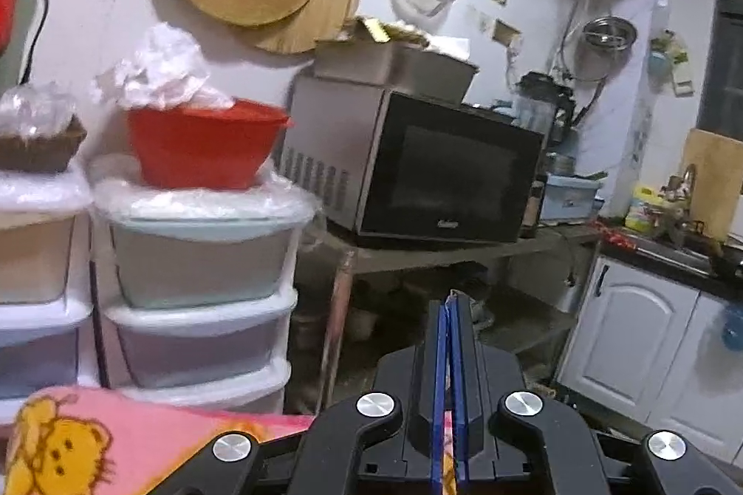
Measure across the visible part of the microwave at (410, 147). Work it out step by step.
True span: about 26.2 cm
Endpoints: (389, 239), (422, 96)
Span in pixels = sqrt((422 - 389)^2 + (239 - 96)^2) = 147 px
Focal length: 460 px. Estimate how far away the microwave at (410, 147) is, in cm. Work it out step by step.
Distance from the camera = focal length * true span / span in pixels = 460 * 26.2 / 147 = 82.0 cm
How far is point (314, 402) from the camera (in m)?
0.860
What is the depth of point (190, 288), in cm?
59.5
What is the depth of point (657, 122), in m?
2.014
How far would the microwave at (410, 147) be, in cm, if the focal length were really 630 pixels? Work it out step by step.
Distance from the camera = focal length * true span / span in pixels = 630 * 26.2 / 147 = 112.3 cm
